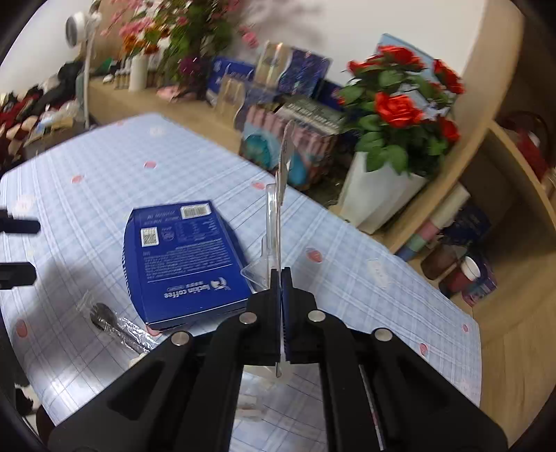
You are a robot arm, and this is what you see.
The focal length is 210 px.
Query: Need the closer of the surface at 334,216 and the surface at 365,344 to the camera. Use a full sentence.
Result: Checking the surface at 334,216 against the surface at 365,344, the one with less depth is the surface at 365,344.
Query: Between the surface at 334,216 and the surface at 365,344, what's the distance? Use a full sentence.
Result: The segment joining the surface at 334,216 and the surface at 365,344 has a length of 387 mm.
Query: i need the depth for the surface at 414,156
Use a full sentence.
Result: In camera coordinates, the surface at 414,156 has a depth of 324 mm.
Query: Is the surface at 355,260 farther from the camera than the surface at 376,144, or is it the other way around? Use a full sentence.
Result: As for the surface at 355,260 and the surface at 376,144, the farther away is the surface at 355,260.
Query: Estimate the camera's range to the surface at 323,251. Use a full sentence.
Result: The depth at the surface at 323,251 is 354 mm.
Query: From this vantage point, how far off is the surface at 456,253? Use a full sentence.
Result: The surface at 456,253 has a depth from the camera of 419 mm.
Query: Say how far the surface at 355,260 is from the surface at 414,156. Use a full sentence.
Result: The Euclidean distance from the surface at 355,260 to the surface at 414,156 measures 223 mm.
